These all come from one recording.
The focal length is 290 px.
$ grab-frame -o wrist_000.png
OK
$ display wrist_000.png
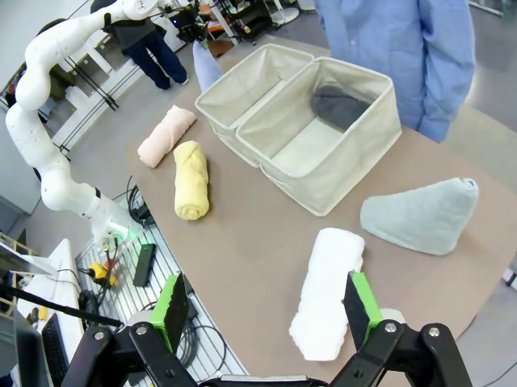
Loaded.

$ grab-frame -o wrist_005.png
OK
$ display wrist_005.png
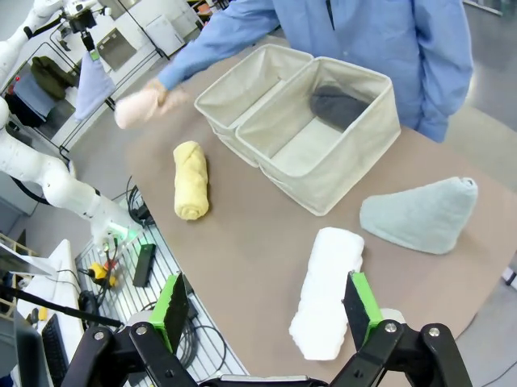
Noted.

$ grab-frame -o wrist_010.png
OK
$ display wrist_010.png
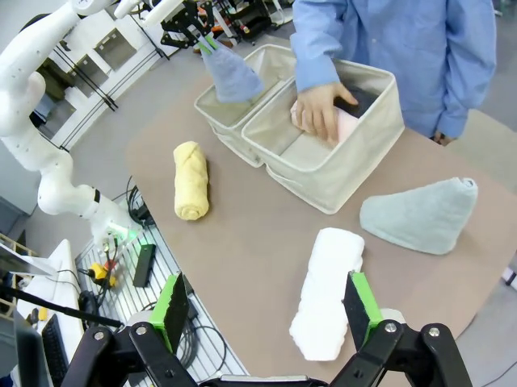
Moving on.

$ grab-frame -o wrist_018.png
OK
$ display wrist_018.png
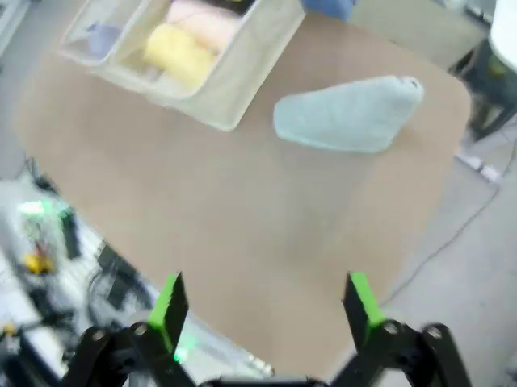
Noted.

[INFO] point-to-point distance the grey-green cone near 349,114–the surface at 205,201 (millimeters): 289
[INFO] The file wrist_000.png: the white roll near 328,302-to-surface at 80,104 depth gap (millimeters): 3287
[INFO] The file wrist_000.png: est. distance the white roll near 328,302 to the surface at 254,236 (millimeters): 249
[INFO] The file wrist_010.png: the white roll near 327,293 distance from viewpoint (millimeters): 434
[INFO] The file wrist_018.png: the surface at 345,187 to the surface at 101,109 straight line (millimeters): 548
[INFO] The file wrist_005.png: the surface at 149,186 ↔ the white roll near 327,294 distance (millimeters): 663
